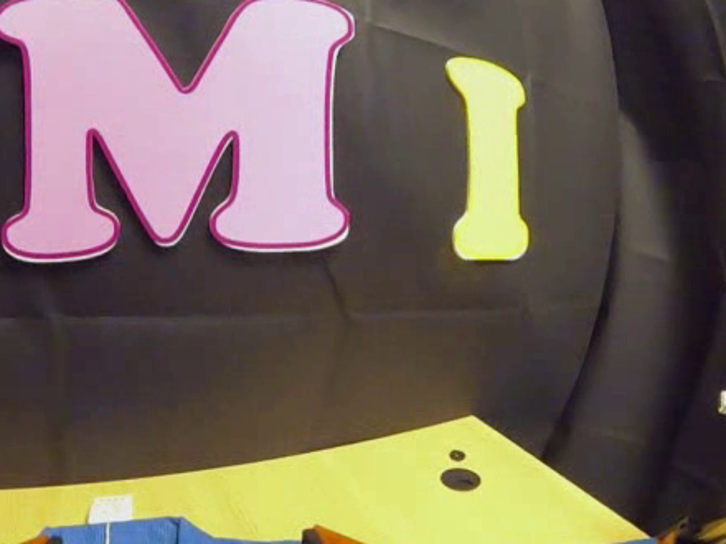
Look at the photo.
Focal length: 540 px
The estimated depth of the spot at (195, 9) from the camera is 0.461 m.
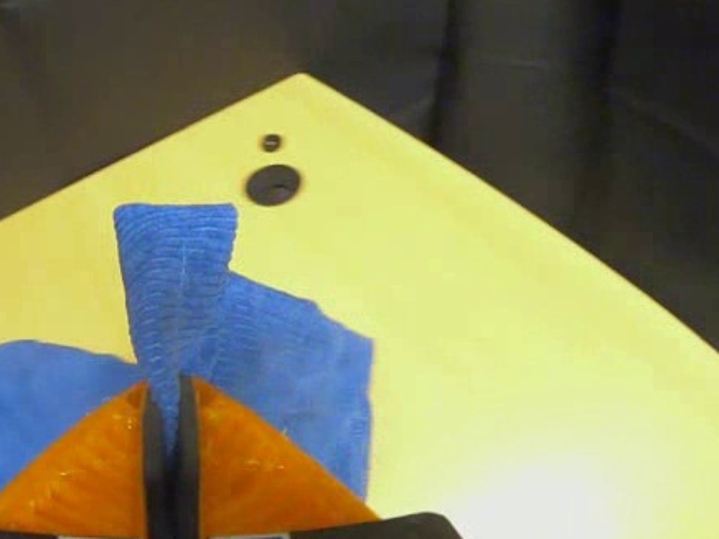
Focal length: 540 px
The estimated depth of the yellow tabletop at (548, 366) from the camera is 0.335 m.
